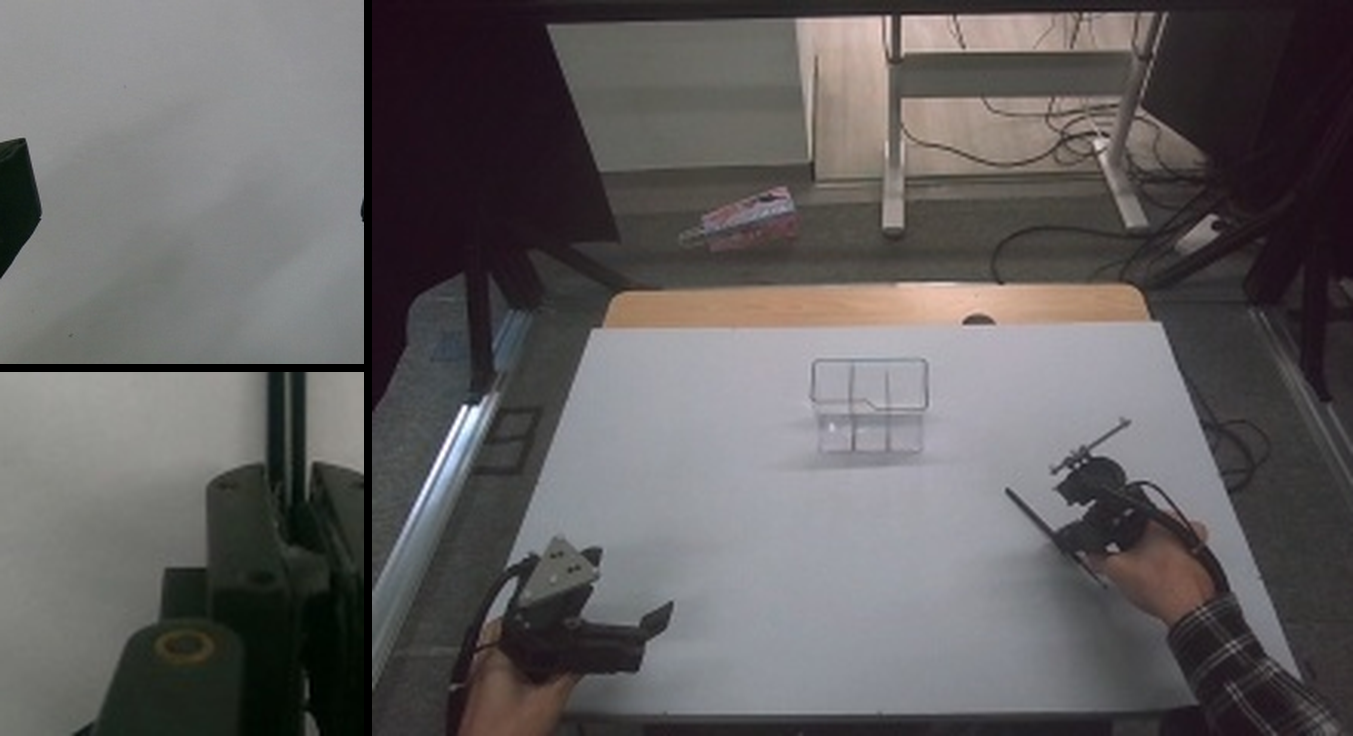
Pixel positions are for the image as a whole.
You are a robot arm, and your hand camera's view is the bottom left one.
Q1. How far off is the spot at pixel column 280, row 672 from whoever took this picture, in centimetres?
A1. 7.8 cm.

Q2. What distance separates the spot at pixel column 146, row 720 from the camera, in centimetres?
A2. 6.3 cm.

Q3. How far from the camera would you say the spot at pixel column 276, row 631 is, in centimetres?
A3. 7.7 cm.

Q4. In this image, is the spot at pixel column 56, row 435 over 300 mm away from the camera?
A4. No.

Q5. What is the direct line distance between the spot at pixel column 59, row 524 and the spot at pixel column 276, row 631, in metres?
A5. 0.053 m.

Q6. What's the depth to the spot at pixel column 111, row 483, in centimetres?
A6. 11.8 cm.

